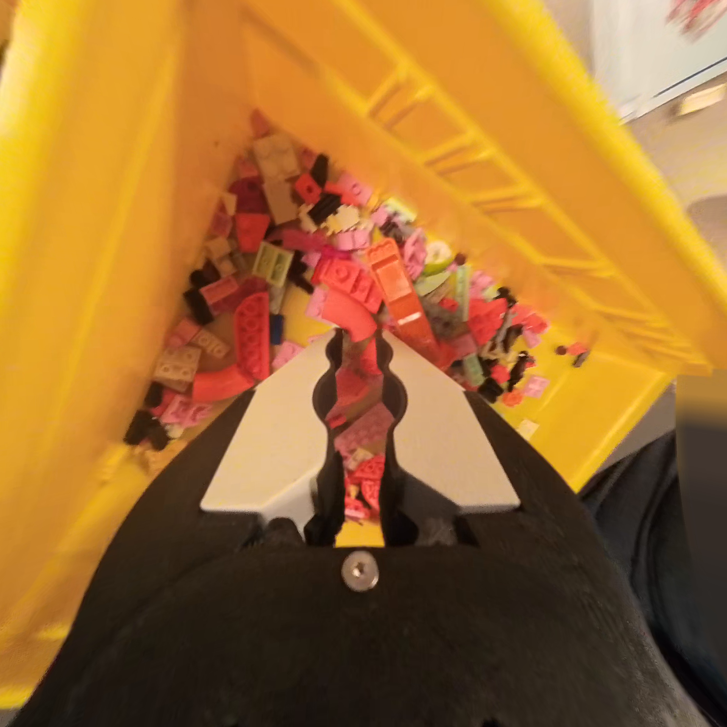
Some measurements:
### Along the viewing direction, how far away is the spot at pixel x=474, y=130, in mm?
78

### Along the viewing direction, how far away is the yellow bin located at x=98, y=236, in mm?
64

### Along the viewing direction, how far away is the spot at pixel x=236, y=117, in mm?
107

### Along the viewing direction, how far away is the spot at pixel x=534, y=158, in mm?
78

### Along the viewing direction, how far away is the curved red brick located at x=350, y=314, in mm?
143

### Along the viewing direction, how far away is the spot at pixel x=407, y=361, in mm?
110

